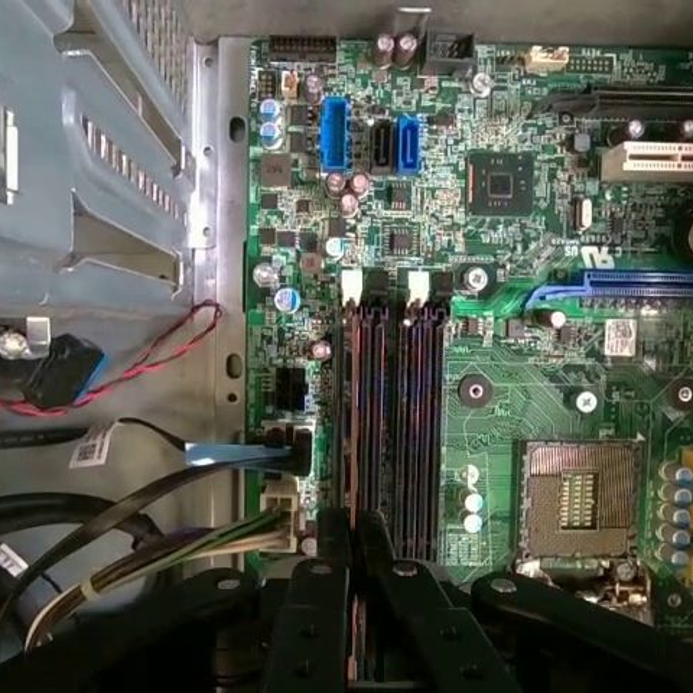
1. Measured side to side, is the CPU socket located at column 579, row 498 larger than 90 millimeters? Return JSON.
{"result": false}
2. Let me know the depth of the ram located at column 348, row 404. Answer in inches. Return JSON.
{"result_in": 7.7}
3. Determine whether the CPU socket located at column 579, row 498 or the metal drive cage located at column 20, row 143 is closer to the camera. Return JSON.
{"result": "metal drive cage"}
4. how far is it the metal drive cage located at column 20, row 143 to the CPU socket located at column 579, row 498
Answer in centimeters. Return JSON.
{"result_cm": 20.2}
